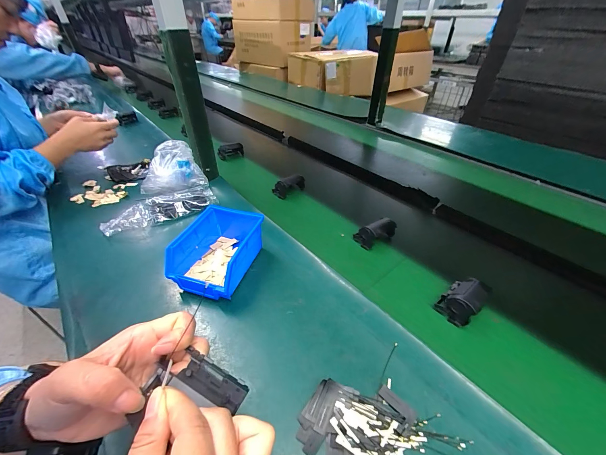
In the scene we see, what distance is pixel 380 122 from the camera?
1014mm

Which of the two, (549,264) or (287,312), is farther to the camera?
(549,264)

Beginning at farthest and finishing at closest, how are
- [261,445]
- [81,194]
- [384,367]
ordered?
[81,194] → [384,367] → [261,445]

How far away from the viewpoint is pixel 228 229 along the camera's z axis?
48.8 centimetres

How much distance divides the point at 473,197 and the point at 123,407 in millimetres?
748

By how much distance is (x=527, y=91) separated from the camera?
3.238 ft

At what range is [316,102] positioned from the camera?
1463 mm

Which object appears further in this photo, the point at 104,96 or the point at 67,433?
the point at 104,96

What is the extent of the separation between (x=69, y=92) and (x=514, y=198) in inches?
72.96

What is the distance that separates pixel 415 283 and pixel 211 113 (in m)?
1.100

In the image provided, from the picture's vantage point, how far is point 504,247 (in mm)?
492

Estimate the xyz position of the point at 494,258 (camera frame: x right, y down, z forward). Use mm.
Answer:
(357, 58, 487)

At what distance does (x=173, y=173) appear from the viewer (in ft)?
2.000

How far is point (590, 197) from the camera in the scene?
0.637m

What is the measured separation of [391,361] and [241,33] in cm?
207.3

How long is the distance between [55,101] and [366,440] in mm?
1779

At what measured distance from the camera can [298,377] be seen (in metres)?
0.314

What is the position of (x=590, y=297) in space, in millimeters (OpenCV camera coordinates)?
(460, 111, 418)

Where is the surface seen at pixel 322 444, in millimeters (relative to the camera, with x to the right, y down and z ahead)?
(20, 219, 264)

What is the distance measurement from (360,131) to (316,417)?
0.939 meters

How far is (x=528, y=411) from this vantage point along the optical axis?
0.293 m

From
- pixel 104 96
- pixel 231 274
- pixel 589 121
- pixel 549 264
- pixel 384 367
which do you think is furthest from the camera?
pixel 104 96
